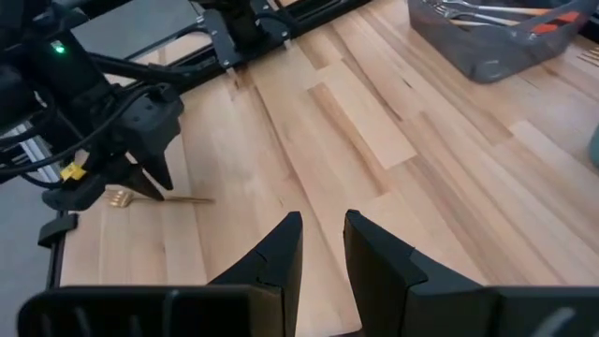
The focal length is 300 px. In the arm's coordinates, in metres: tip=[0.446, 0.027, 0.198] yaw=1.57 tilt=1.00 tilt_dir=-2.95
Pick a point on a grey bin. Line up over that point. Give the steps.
Grey bin: at (491, 51)
Going straight down, the gripper lands at: (375, 316)
Gap right in the picture: about 0.172 m
Gap up in the picture: about 0.260 m
Picture right, in the arm's axes = (cos(yaw), sin(yaw)) = (cos(1.57), sin(1.57)) = (0.001, 1.000)
Picture up, in the arm's axes = (-sin(yaw), cos(yaw)) = (-1.000, 0.001)
Move = gap right * picture right + gap up * picture up = 0.172 * (0.001, 1.000) + 0.260 * (-1.000, 0.001) = (-0.260, 0.172) m
Target = tip + move = (0.446, 0.027) + (-0.260, 0.172) = (0.186, 0.199) m
Length of the move = sqrt((-0.260)^2 + 0.172^2) = 0.312 m
Lined up to begin with (within 0.02 m)? 0.312 >= 0.02, so no
